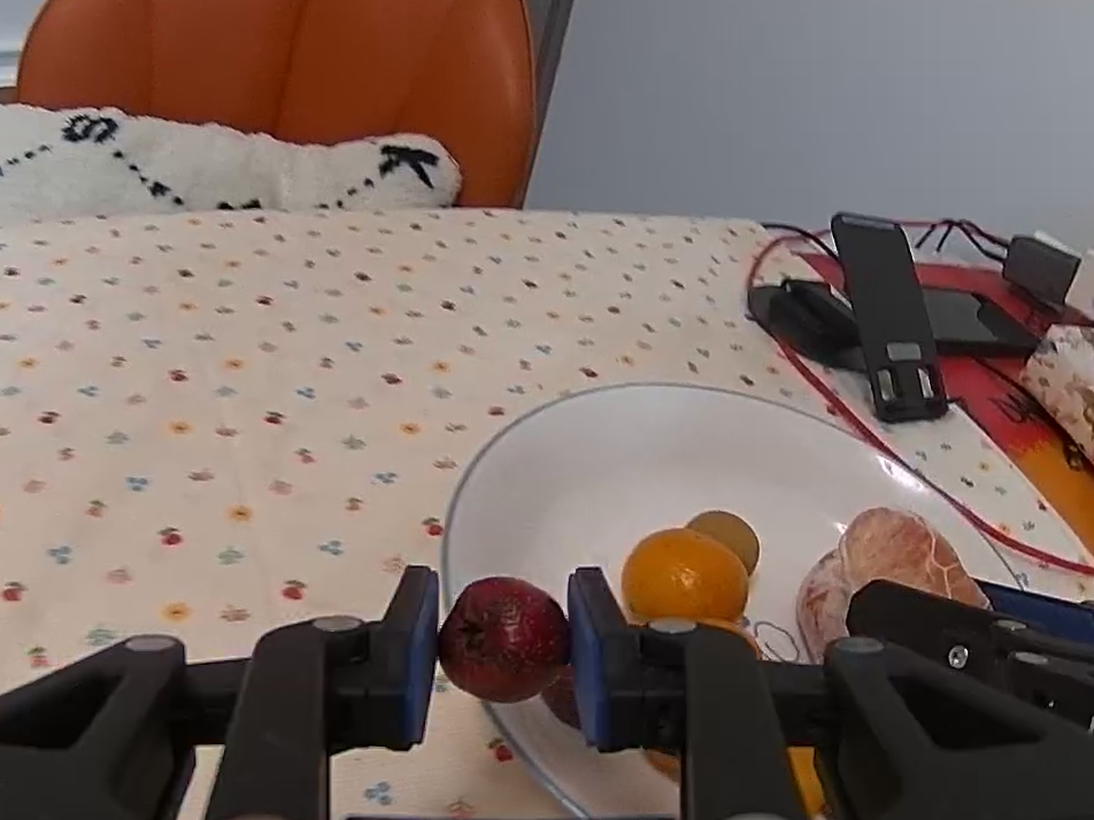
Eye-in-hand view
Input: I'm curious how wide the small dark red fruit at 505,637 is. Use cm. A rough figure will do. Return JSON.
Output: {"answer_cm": 2}
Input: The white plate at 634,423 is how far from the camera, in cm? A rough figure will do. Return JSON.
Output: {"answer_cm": 31}
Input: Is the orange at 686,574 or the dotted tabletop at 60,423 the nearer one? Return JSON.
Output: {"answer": "orange"}
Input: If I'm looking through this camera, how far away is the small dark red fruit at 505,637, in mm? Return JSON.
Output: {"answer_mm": 141}
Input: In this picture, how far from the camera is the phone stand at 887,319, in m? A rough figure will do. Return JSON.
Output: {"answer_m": 0.43}
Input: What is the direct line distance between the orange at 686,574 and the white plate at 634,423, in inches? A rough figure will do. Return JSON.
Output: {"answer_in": 3}
